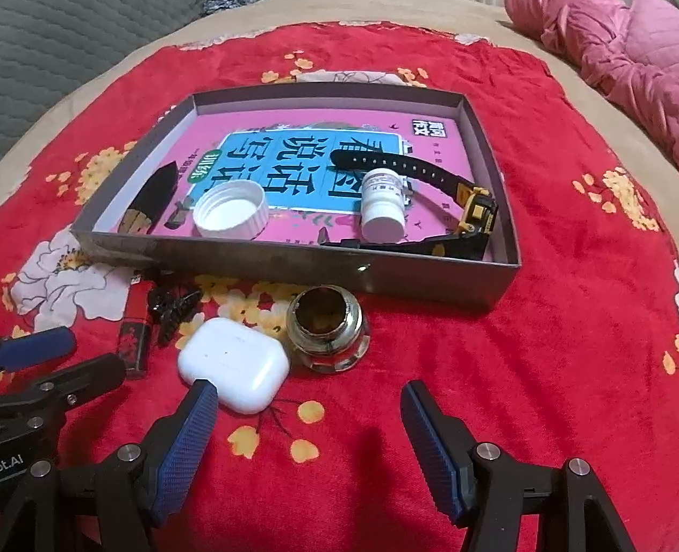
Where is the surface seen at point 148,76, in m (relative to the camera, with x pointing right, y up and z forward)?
(-0.344, 0.382, 0.461)

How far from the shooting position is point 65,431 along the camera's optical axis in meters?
0.133

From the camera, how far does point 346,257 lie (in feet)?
0.544

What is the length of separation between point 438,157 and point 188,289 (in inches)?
8.67

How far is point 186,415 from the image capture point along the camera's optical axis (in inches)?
3.38

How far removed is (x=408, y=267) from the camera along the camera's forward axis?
16.4cm

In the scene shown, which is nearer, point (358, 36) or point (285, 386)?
point (285, 386)

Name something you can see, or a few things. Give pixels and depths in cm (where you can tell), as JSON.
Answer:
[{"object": "small white bottle", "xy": [383, 203], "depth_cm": 18.8}, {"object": "white cap", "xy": [230, 211], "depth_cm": 21.8}, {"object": "black clip", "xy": [172, 308], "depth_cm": 18.0}, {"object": "shallow grey box", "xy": [295, 257], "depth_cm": 17.3}, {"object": "brass-and-glass jar", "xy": [327, 330]}, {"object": "red lighter", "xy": [135, 330], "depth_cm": 17.5}]

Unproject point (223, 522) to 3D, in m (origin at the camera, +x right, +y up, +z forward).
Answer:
(-0.051, -0.112, 0.114)

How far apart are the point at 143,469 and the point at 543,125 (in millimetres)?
457

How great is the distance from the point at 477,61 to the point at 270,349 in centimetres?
53.9

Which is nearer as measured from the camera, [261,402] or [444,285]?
[261,402]

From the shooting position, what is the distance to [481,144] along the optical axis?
9.34 inches

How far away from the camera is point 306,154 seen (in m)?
0.264

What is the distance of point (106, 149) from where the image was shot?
30.1 cm

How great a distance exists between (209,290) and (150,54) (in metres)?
0.791

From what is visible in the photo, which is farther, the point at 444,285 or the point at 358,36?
the point at 358,36

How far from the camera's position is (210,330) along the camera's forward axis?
17.0 centimetres
